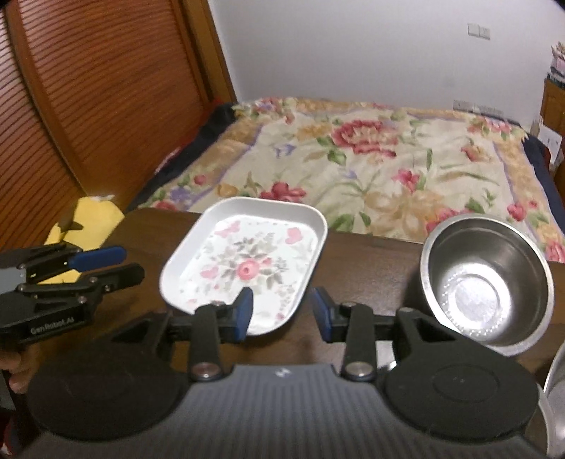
1. What distance separates the spot at (173, 64) from the camera? In centimetres, please. Tell me briefly.
Looks like 82.4 cm.
2. Please report the distance between the lens and the spot at (271, 124). In centimetres, please. Tell me briefly.
About 101.9 cm from the camera.
3. Next: depth of the spot at (308, 81) minus depth of the spot at (449, 40). In centimetres, please. Answer in a sentence.
I'd say 62.1 cm.
4. What's the depth of the spot at (500, 254) in this frame? In centimetres, please. Answer in a sentence.
I'd estimate 16.9 cm.
5. What's the range from the camera to the spot at (295, 315)? In centimetres, please. Tell me briefly.
20.2 cm from the camera.
6. How far is the spot at (464, 316) located from the spot at (449, 40)? In centimetres, please. Tell me briefly.
Just about 178.8 cm.
7. What's the distance from my viewpoint to the spot at (464, 316)? In centimetres, please. Tell me briefly.
Depth: 16.5 cm.
